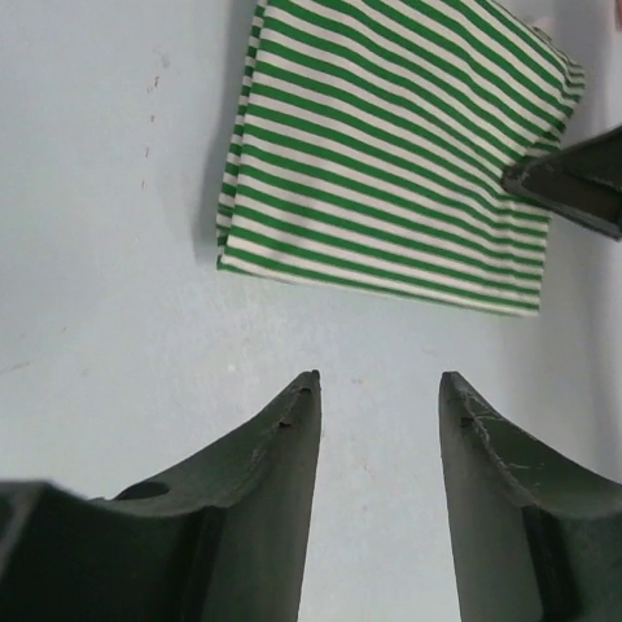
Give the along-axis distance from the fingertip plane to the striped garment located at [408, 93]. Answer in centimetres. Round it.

Approx. 21 centimetres.

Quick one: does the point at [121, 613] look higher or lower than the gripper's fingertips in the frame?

Lower.

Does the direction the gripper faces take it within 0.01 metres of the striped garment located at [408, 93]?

Nope

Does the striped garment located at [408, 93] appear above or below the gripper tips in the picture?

Above.

